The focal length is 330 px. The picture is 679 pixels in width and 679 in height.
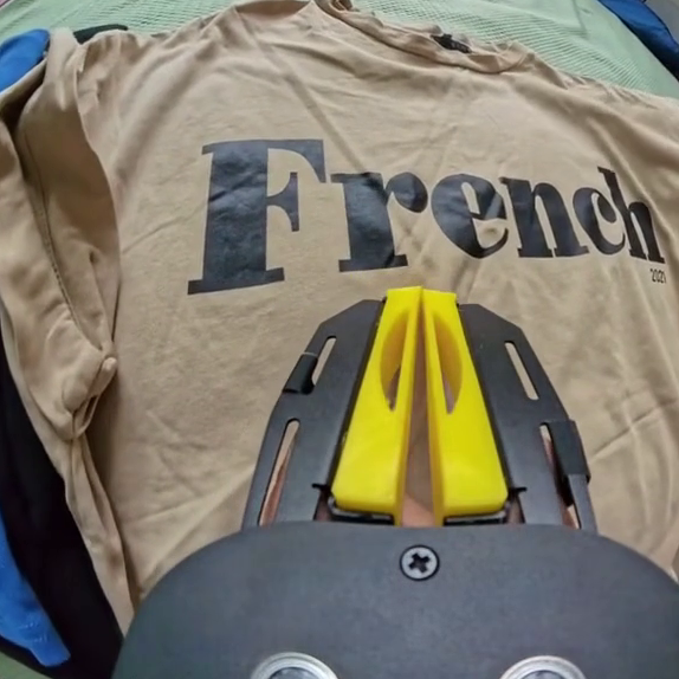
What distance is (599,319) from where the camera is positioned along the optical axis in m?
0.181

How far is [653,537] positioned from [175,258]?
386 mm

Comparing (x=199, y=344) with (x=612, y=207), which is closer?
(x=199, y=344)

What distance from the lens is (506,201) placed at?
19.2 cm

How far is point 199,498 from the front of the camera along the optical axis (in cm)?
14.2

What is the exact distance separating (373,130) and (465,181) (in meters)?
0.071

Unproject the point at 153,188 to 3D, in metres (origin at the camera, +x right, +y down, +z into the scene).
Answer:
(-0.112, -0.081, 0.168)

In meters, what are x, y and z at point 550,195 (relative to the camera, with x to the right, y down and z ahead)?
(0.154, -0.109, 0.198)

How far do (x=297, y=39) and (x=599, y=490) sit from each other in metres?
0.406

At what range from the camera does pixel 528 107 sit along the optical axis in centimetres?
22.6

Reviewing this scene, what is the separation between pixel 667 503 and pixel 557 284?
8.42 inches

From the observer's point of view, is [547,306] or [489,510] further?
[547,306]

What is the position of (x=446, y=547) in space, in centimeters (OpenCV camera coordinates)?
(1.6, 3.6, 4.9)

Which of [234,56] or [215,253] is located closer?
[215,253]

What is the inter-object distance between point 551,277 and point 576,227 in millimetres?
58

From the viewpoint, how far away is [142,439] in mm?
145

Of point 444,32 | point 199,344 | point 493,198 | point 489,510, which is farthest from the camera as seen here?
point 444,32

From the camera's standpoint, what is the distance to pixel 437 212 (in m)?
0.184

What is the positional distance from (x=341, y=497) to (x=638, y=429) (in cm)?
23.5

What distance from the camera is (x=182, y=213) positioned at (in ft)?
0.548

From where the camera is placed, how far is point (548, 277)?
0.183 m

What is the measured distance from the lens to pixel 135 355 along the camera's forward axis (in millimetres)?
152

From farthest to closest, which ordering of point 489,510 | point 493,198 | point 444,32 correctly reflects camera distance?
point 444,32 > point 493,198 > point 489,510
